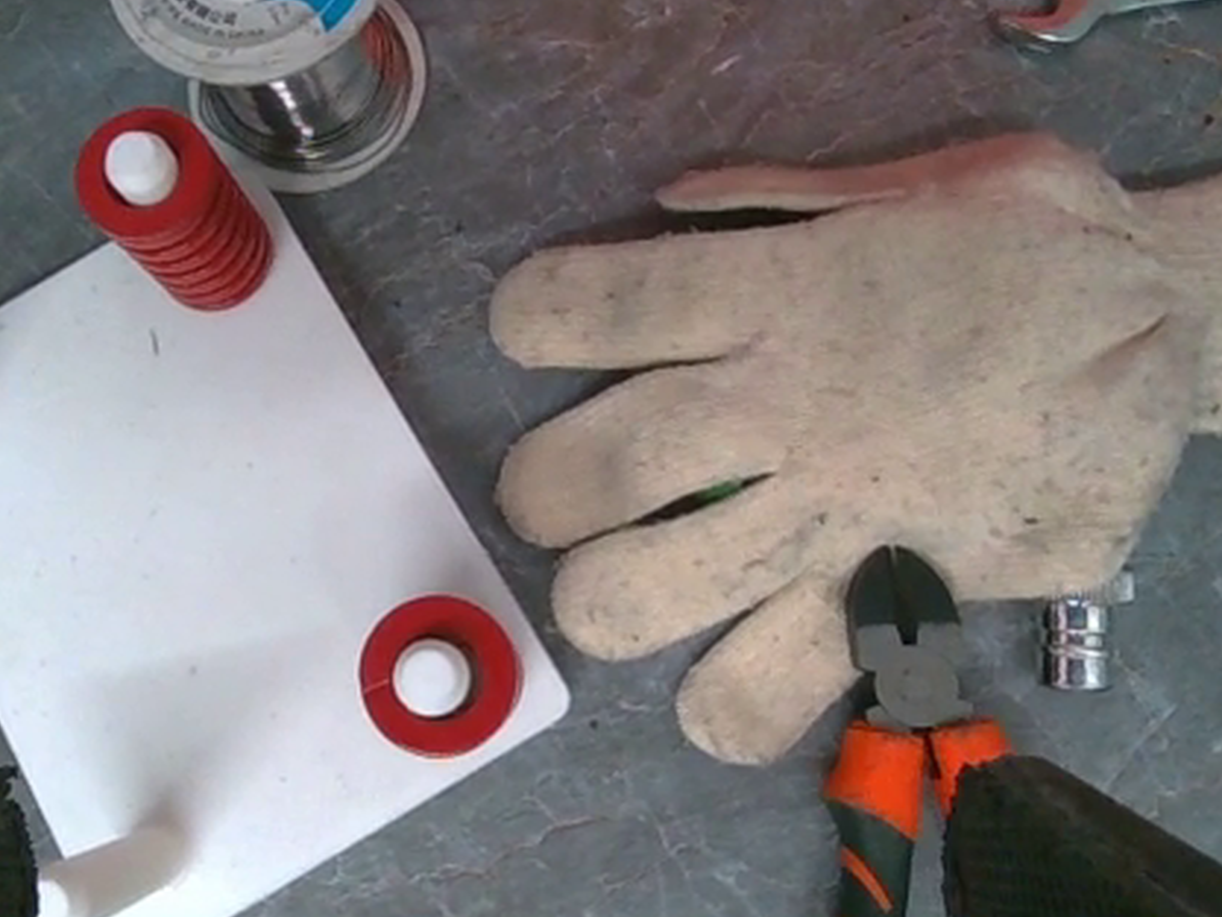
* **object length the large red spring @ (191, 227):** 2 inches
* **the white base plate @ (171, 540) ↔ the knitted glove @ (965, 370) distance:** 7 inches
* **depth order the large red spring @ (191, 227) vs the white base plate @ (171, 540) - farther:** The white base plate
